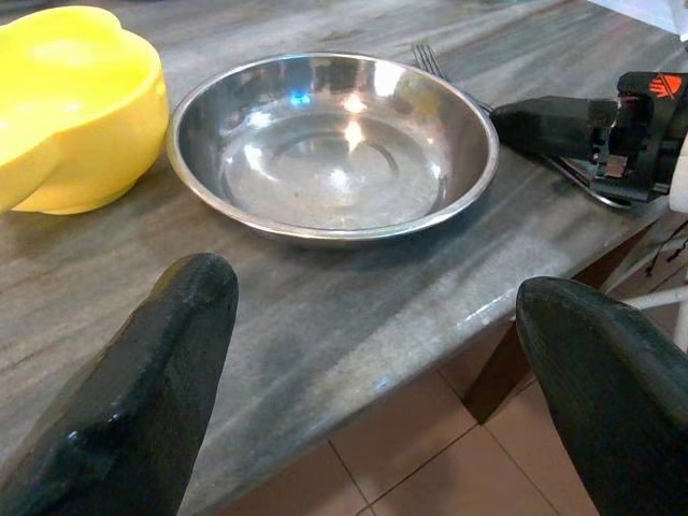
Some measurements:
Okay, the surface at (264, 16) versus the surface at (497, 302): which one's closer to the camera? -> surface at (497, 302)
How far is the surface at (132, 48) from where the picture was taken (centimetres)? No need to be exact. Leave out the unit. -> 21
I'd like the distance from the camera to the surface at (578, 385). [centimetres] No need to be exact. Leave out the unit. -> 8
